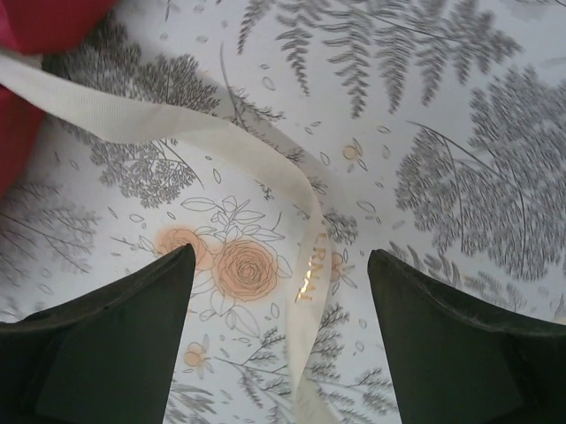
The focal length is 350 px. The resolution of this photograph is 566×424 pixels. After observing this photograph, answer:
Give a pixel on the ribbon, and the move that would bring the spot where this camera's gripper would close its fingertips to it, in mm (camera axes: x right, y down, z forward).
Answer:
[177,124], offset (-52, -62, 23)

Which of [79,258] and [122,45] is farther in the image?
[79,258]

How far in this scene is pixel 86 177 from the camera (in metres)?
0.209

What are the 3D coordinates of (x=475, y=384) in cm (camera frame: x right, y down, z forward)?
(3.7, 3.4, 6.7)

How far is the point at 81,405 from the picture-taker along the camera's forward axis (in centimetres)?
7.1

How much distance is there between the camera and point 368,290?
207mm

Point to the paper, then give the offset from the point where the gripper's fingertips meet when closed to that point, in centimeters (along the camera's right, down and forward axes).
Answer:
(35, 26), offset (-10.7, -10.0, 0.2)

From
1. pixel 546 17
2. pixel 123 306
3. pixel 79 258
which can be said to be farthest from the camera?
pixel 79 258

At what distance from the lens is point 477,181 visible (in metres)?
0.190

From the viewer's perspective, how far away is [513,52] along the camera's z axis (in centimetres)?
17.8

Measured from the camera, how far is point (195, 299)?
8.55 inches

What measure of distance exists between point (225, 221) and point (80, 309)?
12.9cm

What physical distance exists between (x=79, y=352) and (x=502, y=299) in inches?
8.49

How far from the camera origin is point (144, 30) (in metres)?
0.191

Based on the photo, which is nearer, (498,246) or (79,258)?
(498,246)

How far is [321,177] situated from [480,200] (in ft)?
0.293

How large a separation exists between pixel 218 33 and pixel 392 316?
0.547 feet

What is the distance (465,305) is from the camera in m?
0.085

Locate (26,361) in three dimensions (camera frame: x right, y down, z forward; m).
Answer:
(-0.040, 0.024, 0.054)
